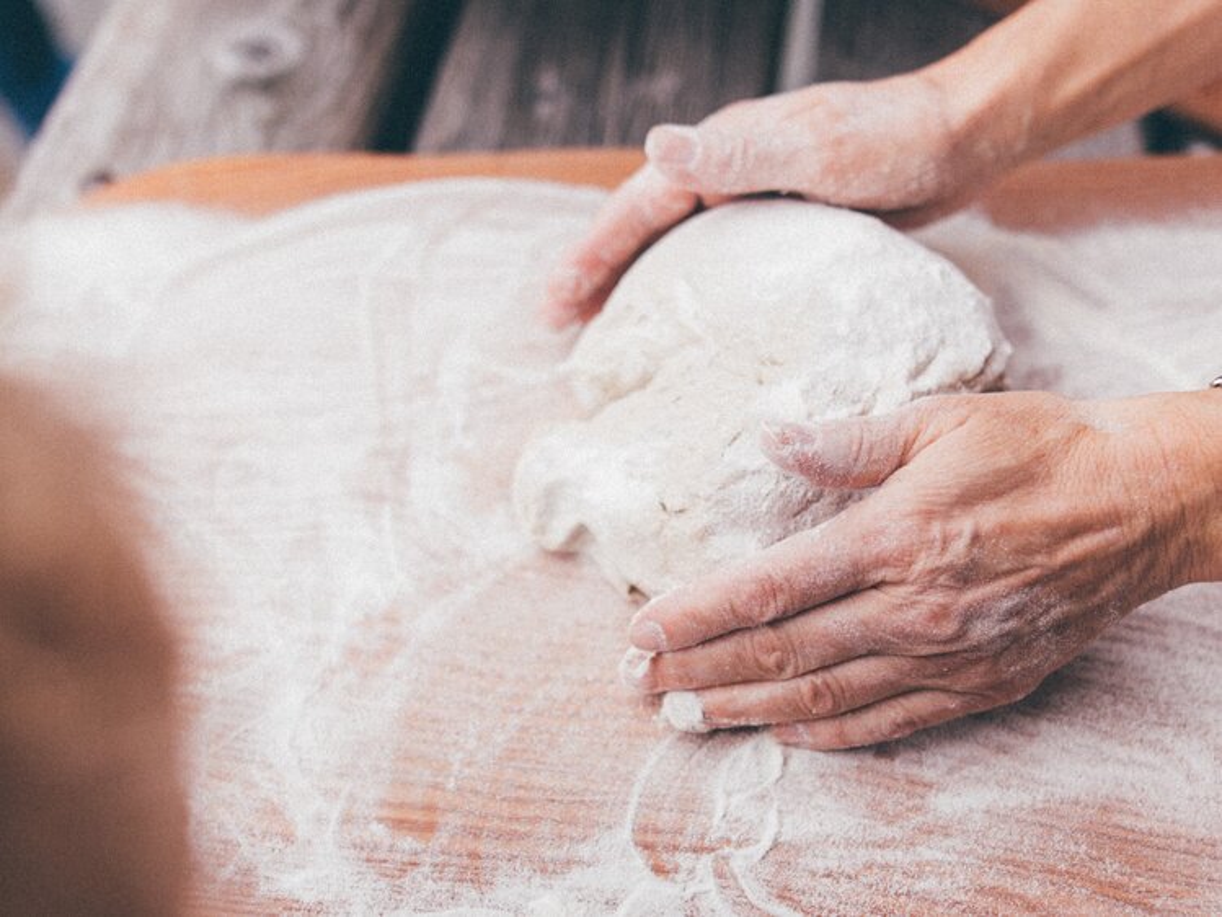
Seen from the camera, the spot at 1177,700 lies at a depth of 48 centimeters.
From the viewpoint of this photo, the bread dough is 49 centimeters away.
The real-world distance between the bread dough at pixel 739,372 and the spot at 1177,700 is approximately 18 centimeters.
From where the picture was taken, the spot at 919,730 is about 48 centimeters away.
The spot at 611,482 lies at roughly 48 centimeters from the camera.
